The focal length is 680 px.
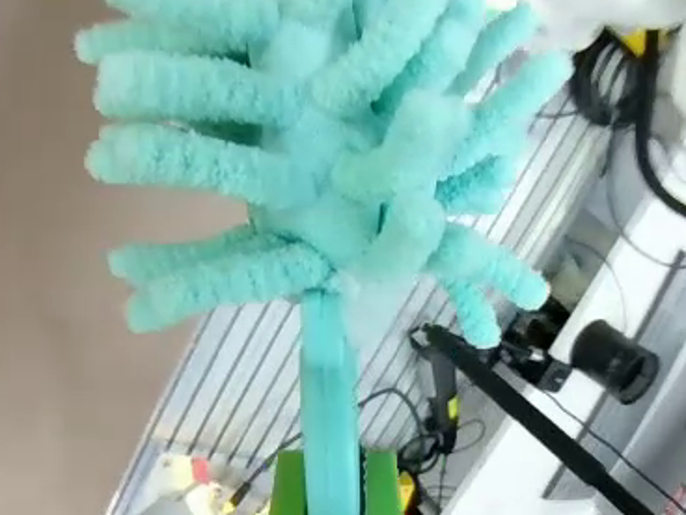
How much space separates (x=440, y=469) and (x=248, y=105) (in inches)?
36.42

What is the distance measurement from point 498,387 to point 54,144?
1.510 feet

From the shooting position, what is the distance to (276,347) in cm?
79.9

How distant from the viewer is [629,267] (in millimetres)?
868

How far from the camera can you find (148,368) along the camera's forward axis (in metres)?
0.572

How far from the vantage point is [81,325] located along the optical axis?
527mm

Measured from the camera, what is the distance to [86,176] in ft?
1.588

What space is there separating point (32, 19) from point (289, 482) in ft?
1.357

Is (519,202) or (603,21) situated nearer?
(603,21)

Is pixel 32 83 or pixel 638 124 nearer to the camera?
pixel 32 83

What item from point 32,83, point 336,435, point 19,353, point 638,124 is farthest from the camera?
point 638,124

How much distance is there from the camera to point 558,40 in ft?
2.359

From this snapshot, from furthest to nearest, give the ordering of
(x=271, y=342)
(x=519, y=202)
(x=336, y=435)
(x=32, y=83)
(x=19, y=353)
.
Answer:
1. (x=519, y=202)
2. (x=271, y=342)
3. (x=19, y=353)
4. (x=32, y=83)
5. (x=336, y=435)

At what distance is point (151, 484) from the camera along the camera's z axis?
2.590 feet

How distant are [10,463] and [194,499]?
0.303 meters

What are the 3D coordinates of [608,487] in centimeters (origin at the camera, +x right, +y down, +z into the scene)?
(22.6, 19.0, 51.9)

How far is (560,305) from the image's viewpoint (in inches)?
35.37

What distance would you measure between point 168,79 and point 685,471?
1.059 m

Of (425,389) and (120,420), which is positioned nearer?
(120,420)

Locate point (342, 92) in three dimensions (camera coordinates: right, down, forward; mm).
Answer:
(0, -27, 110)

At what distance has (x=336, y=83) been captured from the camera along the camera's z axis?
10.9 centimetres

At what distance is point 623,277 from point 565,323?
0.339 feet

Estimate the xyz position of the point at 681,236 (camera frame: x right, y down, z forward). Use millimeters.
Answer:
(484, -40, 890)
